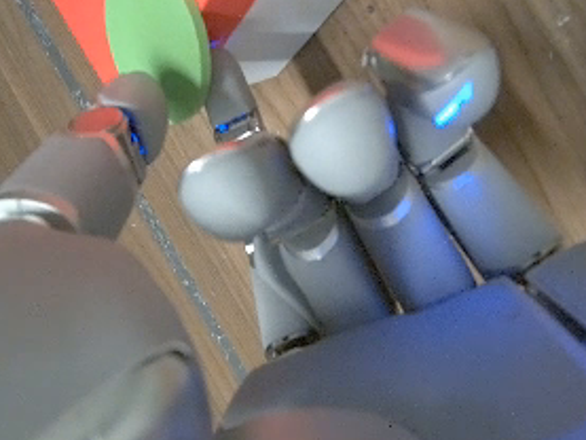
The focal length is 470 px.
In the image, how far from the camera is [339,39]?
0.201 metres

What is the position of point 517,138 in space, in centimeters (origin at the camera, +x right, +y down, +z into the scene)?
(8.3, -2.8, 16.9)

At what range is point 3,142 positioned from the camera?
0.483m

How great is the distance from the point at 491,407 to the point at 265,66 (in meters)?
0.170

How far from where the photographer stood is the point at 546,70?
0.508ft

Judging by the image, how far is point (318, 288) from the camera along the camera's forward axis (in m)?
0.097

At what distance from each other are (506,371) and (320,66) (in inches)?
6.68

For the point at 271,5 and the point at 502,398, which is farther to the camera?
the point at 271,5

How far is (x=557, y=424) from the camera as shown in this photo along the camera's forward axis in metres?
0.057

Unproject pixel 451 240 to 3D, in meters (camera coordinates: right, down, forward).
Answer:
(0.033, 0.004, 0.094)

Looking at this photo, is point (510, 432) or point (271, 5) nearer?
point (510, 432)

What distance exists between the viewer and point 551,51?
0.499ft

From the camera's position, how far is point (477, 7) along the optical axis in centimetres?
16.2

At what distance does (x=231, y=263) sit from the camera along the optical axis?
32.6 cm

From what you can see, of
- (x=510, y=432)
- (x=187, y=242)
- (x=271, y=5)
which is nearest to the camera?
(x=510, y=432)

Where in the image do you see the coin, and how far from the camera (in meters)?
(157,34), 0.142 meters

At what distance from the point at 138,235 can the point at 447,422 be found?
357mm
